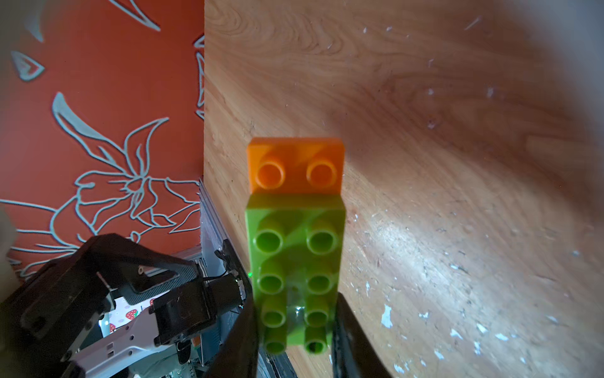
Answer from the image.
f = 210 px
Input: Estimate the true distance between the orange brick at (296,164) and the spot at (75,50). Reply in plain English.
Output: The estimated distance from the spot at (75,50) to the orange brick at (296,164) is 518 millimeters.
Input: Guess how far the orange brick at (296,164) is from the lens. Reply in plain English.
Output: The distance between the lens and the orange brick at (296,164) is 70 millimeters.
Input: Say the depth of the spot at (357,135). Reply in plain English.
Output: The distance between the lens and the spot at (357,135) is 170 millimeters.
Input: Checking: how far is the spot at (260,312) from my camera right now? Reply in plain English.
Output: The camera sees the spot at (260,312) at a depth of 81 millimeters.
Input: Camera distance of the spot at (295,103)? Reply in plain English.
Output: The range from the camera to the spot at (295,103) is 225 millimeters.
Input: How far off is the spot at (219,298) from whoever took this picture? Reply in plain English.
Output: The z-distance from the camera to the spot at (219,298) is 393 millimeters.
Input: The spot at (148,140) vs the spot at (372,321), which is nearer the lens? Reply in plain English.
Output: Checking the spot at (148,140) against the spot at (372,321), the one with less depth is the spot at (372,321).
